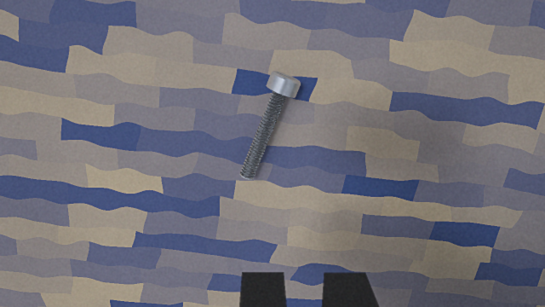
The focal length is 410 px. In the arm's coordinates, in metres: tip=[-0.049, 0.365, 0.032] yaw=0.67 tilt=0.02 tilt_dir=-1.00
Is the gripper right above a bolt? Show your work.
Bolt: pixel (271, 113)
Going straight down, the gripper lands at: (280, 135)
Gap right in the image ≈ -0.004 m
Gap up in the image ≈ 0.014 m
Image right, in the arm's axes = (cos(yaw), sin(yaw)) = (cos(0.67), sin(0.67)) = (0.784, 0.621)
Image up, in the arm's axes = (-sin(yaw), cos(yaw)) = (-0.621, 0.784)
Move = gap right · image right + gap up · image up = -0.004 · (0.784, 0.621) + 0.014 · (-0.621, 0.784) = (-0.012, 0.008) m
Target = tip + move = (-0.049, 0.365) + (-0.012, 0.008) = (-0.061, 0.373) m
Length of the move = √((-0.012)² + 0.008²) = 0.014 m
Lined up (within 0.02 m)? 0.014 < 0.02, so yes
